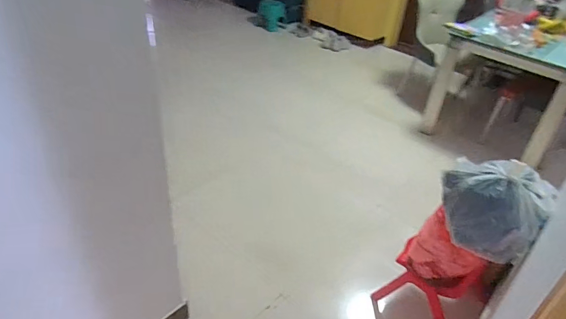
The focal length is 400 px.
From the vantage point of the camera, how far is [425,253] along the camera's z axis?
4.687 feet

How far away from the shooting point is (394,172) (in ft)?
8.36

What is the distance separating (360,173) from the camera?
8.676ft

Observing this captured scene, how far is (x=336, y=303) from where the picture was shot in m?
2.40

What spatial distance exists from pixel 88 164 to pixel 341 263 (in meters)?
1.75

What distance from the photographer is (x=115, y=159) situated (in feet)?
3.94

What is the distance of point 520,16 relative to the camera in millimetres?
2200

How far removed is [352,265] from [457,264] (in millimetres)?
1169

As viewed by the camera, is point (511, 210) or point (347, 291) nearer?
point (511, 210)

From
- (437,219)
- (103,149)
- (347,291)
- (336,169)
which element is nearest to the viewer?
(103,149)

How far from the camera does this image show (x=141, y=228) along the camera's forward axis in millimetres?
1354

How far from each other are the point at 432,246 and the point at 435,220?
0.09 metres

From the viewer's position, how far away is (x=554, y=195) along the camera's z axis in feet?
4.10

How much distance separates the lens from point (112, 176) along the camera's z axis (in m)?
1.21

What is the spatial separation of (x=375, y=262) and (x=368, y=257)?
5.3 cm

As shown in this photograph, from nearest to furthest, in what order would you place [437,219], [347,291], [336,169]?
1. [437,219]
2. [347,291]
3. [336,169]

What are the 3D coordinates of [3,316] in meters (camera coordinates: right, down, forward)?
(-0.806, 0.452, 1.181)

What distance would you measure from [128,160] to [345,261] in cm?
166.9

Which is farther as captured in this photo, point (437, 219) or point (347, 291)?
point (347, 291)

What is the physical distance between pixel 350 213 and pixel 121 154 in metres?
1.69

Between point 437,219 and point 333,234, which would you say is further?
point 333,234

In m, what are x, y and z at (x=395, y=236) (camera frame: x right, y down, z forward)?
(0.689, 0.469, 2.410)

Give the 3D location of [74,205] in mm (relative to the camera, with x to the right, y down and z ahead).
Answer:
(-626, 137, 1217)
